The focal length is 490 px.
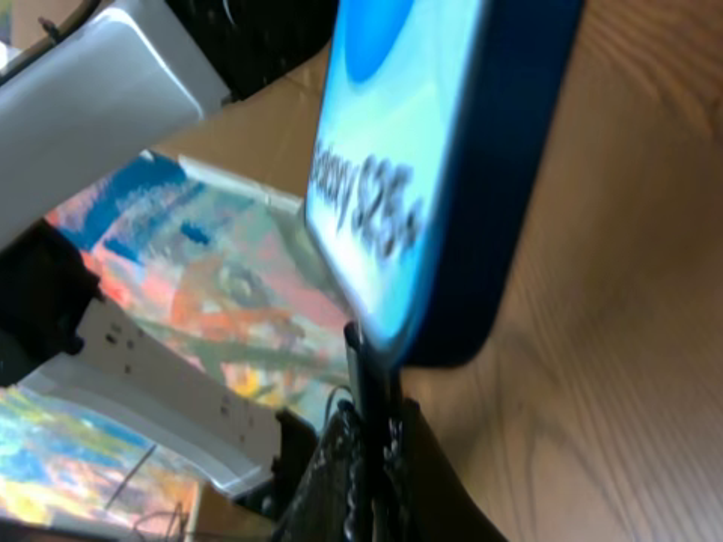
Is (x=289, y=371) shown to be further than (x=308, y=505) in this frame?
Yes

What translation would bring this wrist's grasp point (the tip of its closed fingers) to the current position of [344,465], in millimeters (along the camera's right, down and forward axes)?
(-3, -5, -21)

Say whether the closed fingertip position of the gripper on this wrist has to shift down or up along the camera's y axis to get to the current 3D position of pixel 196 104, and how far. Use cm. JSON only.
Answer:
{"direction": "up", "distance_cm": 10.8}

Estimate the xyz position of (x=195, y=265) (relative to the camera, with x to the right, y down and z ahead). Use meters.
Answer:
(-0.357, -0.011, 1.050)

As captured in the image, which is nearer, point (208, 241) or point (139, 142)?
point (139, 142)

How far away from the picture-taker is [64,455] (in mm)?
1545

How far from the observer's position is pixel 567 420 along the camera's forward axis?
0.343m

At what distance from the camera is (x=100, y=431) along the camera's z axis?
1.483m

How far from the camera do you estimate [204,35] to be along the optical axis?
198 mm

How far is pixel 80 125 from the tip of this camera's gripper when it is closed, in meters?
0.201

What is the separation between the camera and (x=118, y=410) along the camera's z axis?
32.8 centimetres

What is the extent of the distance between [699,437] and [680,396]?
0.078ft

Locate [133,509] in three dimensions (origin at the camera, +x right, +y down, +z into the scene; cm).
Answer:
(-81.8, 85.6, 174.4)

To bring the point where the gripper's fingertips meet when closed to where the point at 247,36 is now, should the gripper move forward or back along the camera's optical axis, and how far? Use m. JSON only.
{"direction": "forward", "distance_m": 0.102}

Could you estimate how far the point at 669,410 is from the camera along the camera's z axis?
0.279 m

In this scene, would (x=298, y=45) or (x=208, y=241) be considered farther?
(x=208, y=241)

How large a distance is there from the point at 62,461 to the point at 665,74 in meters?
1.850

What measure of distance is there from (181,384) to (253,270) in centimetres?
71.2

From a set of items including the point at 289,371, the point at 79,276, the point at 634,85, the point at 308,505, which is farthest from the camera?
the point at 289,371

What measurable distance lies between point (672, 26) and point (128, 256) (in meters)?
0.994

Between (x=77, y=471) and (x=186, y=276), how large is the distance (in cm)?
100.4

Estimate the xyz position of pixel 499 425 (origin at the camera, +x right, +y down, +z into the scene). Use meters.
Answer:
(0.114, 0.128, 0.405)

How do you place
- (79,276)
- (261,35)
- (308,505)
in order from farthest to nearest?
(79,276) > (261,35) > (308,505)

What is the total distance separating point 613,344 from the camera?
327mm

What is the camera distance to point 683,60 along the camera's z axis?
0.344 meters

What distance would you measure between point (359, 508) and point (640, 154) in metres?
0.373

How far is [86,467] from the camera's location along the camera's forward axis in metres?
1.591
